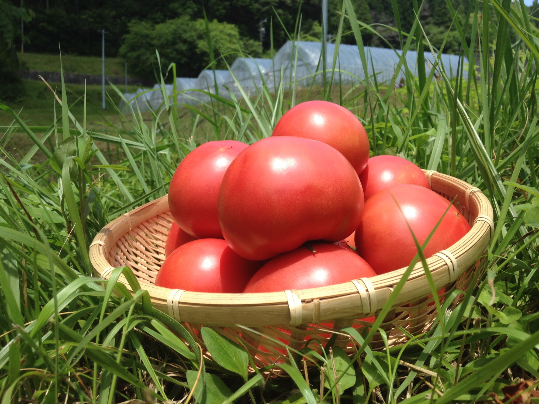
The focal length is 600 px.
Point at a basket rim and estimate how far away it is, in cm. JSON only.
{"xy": [306, 299], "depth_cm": 31.8}
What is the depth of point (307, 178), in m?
0.373
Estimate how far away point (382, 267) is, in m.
0.403
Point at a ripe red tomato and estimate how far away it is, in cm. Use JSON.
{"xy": [287, 196], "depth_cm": 37.0}
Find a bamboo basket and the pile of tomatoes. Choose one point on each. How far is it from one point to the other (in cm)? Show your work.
Bamboo basket: pixel (309, 302), depth ~ 31.8 cm
Pile of tomatoes: pixel (299, 209), depth ~ 36.8 cm
Difference across the image ~ 4.9 cm
Depth difference = 36.8 - 31.8 = 5.0 cm
Straight-line distance = sqrt(difference across the image**2 + depth difference**2) = sqrt(4.9**2 + 5.0**2) = 7.0 cm
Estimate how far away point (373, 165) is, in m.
0.505
